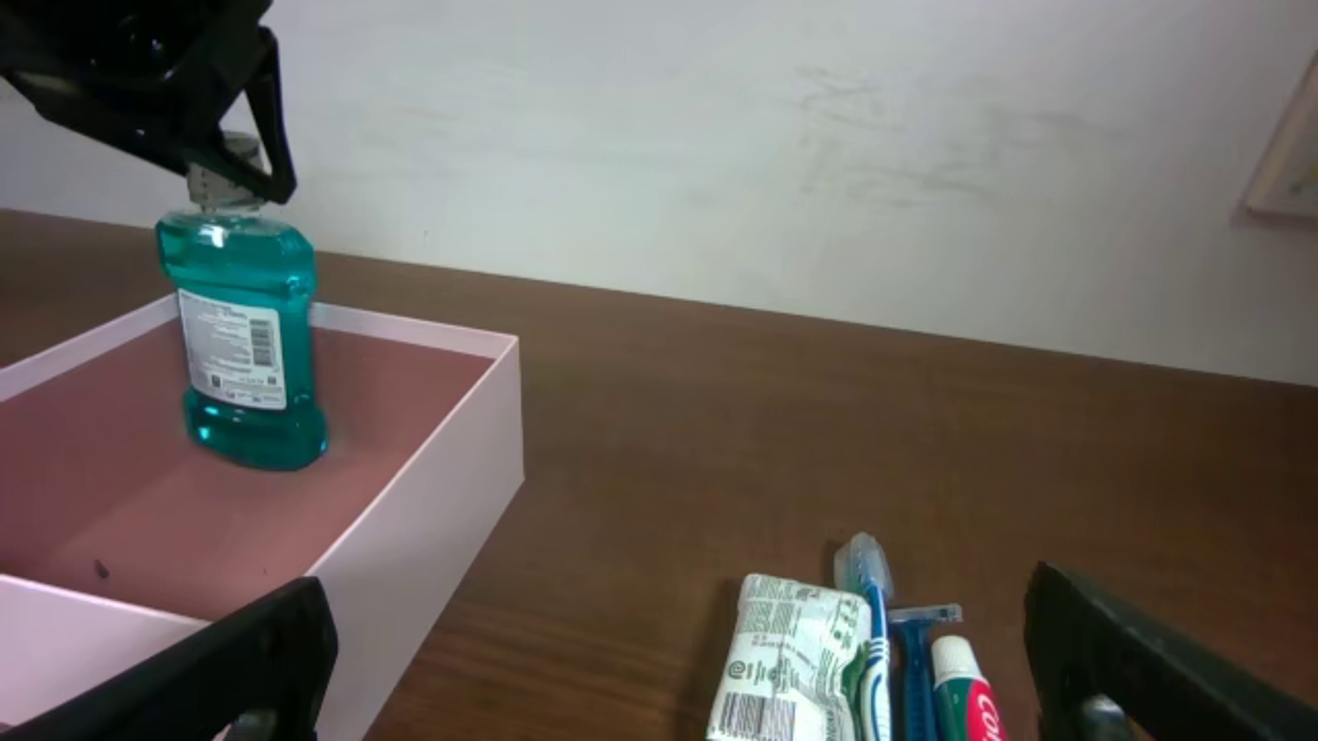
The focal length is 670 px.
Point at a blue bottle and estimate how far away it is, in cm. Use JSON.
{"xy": [235, 256], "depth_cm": 31.2}
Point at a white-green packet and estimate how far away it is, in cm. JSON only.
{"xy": [793, 667], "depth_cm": 24.6}
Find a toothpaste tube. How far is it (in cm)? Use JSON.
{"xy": [962, 696], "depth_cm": 25.5}
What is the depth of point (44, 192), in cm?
70.1
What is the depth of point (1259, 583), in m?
0.35
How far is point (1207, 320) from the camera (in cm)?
55.9
